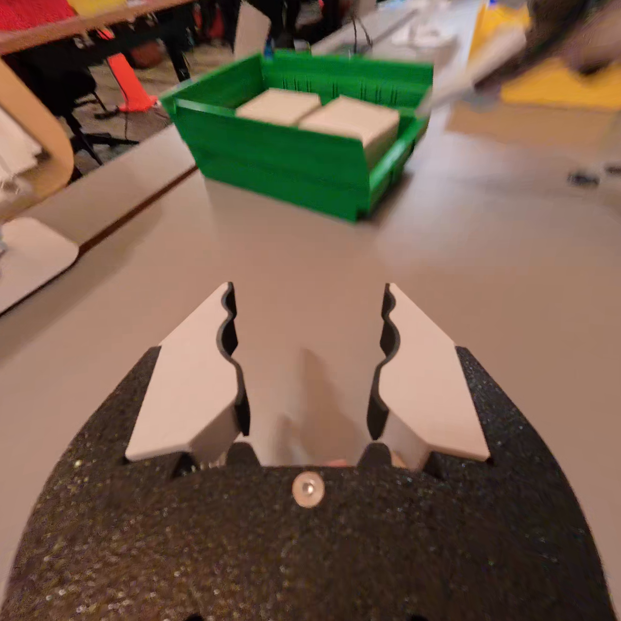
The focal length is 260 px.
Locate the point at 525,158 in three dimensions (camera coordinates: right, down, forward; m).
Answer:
(0.310, -0.218, 0.375)

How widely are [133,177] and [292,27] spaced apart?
3622mm

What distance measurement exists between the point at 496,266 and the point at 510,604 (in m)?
0.297

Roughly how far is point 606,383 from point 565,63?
0.289 m

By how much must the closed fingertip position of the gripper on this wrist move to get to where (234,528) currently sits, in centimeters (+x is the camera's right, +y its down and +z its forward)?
(-1.3, 5.2, -10.8)

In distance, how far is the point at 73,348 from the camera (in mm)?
251

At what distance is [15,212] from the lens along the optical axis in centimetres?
23.8

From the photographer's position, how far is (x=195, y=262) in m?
0.306

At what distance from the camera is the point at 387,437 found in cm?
7.2

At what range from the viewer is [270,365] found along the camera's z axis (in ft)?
0.744

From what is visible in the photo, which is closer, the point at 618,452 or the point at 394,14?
the point at 618,452

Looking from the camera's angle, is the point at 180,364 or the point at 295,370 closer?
the point at 180,364

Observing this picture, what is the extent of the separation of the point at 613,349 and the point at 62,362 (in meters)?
0.480

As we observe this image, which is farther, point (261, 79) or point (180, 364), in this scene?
point (261, 79)

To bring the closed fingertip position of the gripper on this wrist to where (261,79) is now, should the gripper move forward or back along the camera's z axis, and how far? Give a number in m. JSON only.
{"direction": "forward", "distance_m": 0.284}

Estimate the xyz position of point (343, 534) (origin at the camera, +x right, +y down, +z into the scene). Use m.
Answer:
(0.006, 0.038, 0.044)

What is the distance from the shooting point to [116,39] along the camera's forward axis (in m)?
1.275

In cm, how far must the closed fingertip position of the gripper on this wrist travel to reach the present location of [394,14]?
139.0

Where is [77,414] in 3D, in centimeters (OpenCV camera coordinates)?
(-19.2, 8.6, 21.4)

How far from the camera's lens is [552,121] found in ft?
1.421

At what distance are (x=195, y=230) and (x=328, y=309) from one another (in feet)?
0.699

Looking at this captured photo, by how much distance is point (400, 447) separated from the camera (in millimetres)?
68

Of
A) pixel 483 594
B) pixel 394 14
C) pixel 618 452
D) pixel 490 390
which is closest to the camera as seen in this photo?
pixel 483 594

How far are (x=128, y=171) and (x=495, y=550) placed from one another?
588 millimetres

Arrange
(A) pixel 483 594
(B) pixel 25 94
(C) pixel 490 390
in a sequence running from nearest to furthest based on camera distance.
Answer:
(A) pixel 483 594 → (C) pixel 490 390 → (B) pixel 25 94

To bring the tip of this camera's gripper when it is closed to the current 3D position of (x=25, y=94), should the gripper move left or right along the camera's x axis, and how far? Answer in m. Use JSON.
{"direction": "left", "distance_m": 0.260}

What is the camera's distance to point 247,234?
1.073 feet
